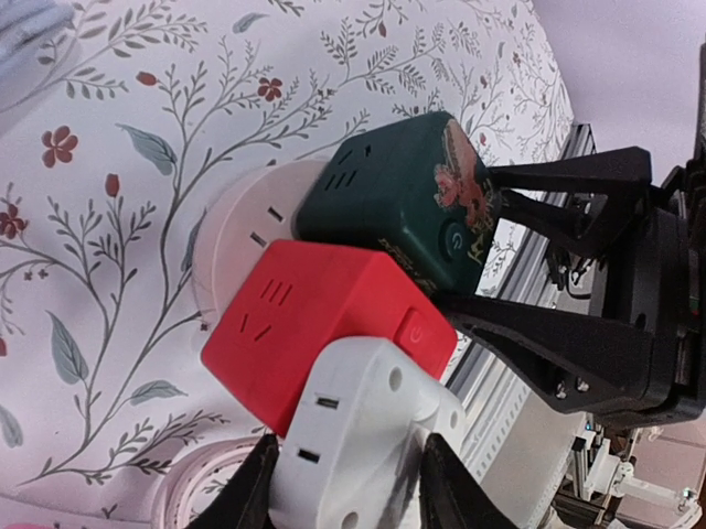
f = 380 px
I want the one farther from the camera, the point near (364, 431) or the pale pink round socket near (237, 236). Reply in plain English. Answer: It would be the pale pink round socket.
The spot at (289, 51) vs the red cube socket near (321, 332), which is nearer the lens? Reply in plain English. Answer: The red cube socket near (321, 332) is the nearer one.
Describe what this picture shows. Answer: Black robot grippers are handling dark green, red and white cube-shaped sockets above a white surface with a floral pattern.
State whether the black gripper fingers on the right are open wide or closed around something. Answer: Closed around something
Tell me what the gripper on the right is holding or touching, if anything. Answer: The gripper on the right is gripping the dark green cube-shaped socket.
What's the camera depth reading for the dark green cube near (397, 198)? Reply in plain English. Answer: Estimated at 111 mm.
